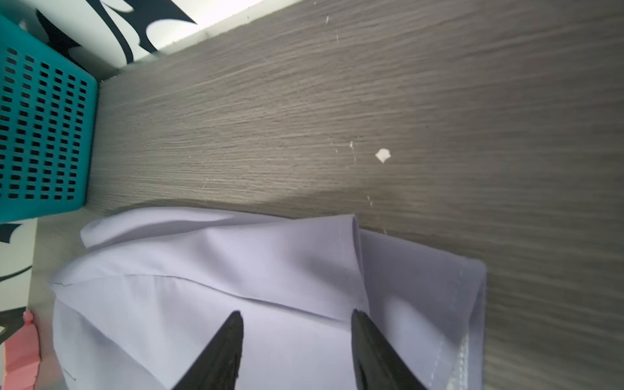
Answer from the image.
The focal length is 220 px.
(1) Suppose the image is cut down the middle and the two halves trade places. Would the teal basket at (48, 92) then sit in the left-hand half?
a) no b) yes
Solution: a
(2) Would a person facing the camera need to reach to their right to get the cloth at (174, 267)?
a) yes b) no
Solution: a
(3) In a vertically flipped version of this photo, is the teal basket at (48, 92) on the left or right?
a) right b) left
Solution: b
